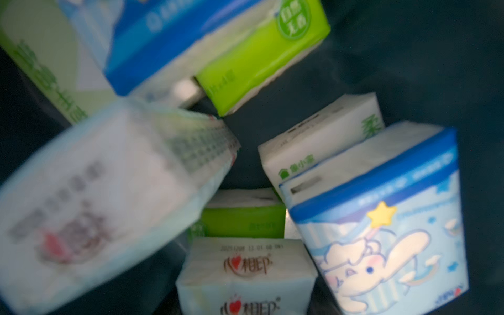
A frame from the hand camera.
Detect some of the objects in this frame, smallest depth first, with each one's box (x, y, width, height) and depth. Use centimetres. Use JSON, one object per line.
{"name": "blue cartoon tissue pack", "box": [58, 0, 222, 101], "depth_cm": 4.7}
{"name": "blue cartoon tissue pack", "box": [280, 122, 189, 193], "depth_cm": 6.0}
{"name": "green tissue pack", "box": [196, 0, 134, 116], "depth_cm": 6.1}
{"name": "white tissue pack", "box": [258, 93, 126, 109], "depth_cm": 7.6}
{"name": "green tissue pack", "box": [189, 188, 97, 50], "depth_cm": 8.8}

